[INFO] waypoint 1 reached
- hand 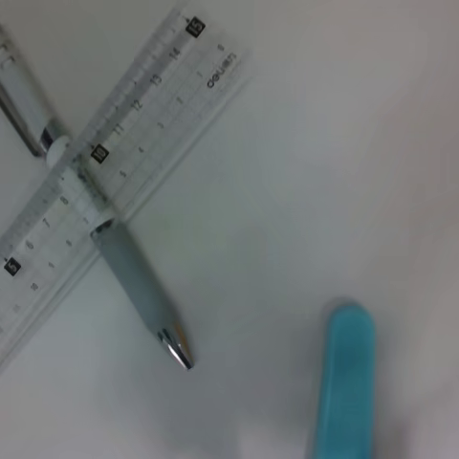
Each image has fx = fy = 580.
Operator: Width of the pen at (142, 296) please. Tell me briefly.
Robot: roughly 11 millimetres
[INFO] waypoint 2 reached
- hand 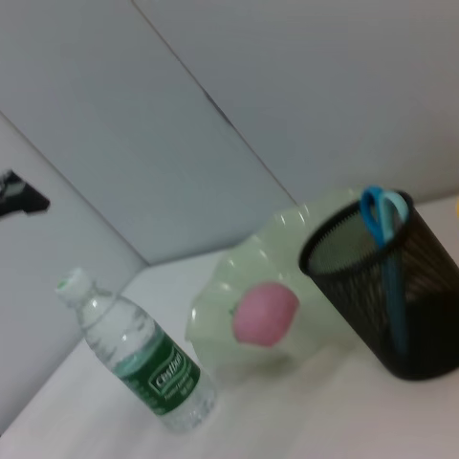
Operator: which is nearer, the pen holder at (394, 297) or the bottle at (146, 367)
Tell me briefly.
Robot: That's the pen holder.
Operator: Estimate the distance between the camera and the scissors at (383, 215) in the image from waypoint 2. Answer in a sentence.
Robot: The scissors at (383, 215) in the image from waypoint 2 sits about 375 millimetres away.
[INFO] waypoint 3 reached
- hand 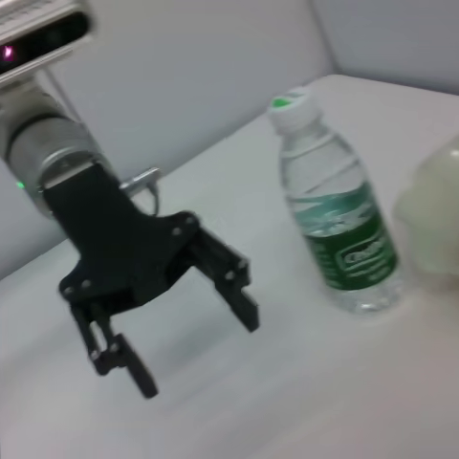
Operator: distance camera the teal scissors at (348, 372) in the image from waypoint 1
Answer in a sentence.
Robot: The teal scissors at (348, 372) in the image from waypoint 1 sits about 176 millimetres away.
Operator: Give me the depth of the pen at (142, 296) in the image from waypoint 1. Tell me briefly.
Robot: Around 192 millimetres.
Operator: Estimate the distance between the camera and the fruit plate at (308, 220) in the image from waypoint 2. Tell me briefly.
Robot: 592 millimetres from the camera.
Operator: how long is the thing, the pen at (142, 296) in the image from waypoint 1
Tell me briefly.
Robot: I'd guess 56 millimetres.
